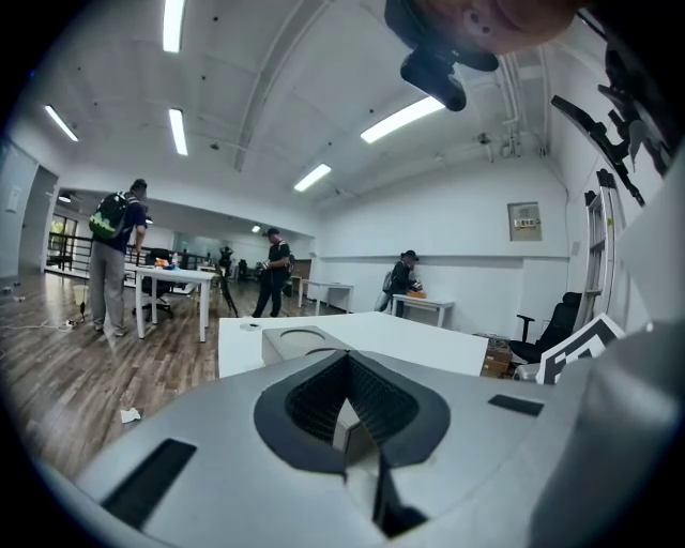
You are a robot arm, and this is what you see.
Operator: What distance is pixel (353, 226) from the camera at?
A) 0.82 meters
B) 3.94 meters
C) 1.80 meters
D) 0.37 meters
Robot: B
Operator: So how far away from us is pixel (474, 286) in this picture?
A) 3.13 meters
B) 2.01 meters
Robot: B
Operator: How far away does pixel (439, 206) sit from the point where this was shot?
A) 2.42 meters
B) 1.65 meters
Robot: A
Operator: Need depth of pixel (380, 345) from the camera.
A) 0.45 meters
B) 0.82 meters
Robot: A
Operator: distance camera pixel (331, 260)
A) 2.23 meters
B) 4.63 meters
Robot: B
Operator: What depth would a depth sensor at the camera report for pixel (302, 240)?
A) 19.87 meters
B) 37.57 meters
C) 10.51 meters
D) 5.56 meters
Robot: D
Operator: How much distance separates the camera from pixel (370, 193)?
A) 6.00 meters
B) 3.59 meters
Robot: B
